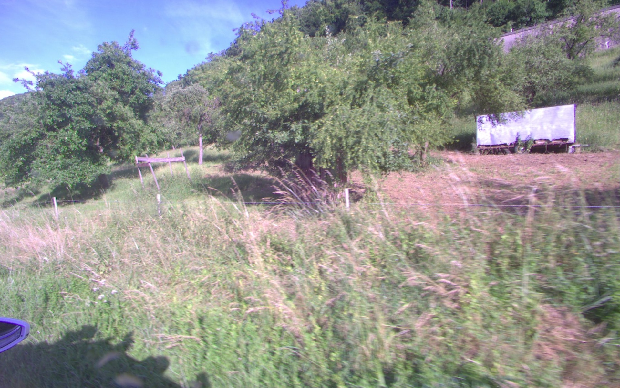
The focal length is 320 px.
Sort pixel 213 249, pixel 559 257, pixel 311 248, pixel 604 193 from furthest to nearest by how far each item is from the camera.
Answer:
pixel 604 193 → pixel 213 249 → pixel 311 248 → pixel 559 257

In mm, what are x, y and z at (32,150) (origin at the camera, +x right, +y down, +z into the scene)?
(-13432, -2280, 15307)

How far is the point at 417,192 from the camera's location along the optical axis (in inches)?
475

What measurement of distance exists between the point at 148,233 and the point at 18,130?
1366 cm

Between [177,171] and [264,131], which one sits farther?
[177,171]

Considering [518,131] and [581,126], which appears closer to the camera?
[518,131]

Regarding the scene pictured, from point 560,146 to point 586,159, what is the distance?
288 cm

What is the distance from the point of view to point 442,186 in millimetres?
12425

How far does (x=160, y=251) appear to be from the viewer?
5.56 metres

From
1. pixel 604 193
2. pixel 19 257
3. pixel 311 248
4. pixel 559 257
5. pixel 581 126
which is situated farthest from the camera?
pixel 581 126

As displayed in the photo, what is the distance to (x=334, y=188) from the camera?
29.4ft

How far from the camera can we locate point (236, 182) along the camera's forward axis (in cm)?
1525

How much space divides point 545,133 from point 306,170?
15655 mm

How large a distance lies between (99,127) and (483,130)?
19492 mm

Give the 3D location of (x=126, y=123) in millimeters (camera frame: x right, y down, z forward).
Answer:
(-10570, -4201, 18253)

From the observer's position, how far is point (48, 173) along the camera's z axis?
15.2 m

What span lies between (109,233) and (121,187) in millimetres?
13498

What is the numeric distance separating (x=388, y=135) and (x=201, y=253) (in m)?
4.84

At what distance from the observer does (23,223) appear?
8484mm

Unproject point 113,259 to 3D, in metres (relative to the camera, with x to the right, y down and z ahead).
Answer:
(-3.75, 1.10, 6.03)

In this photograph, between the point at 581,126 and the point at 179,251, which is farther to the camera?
the point at 581,126

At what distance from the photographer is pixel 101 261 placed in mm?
5369

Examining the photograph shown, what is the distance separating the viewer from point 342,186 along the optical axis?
905 cm
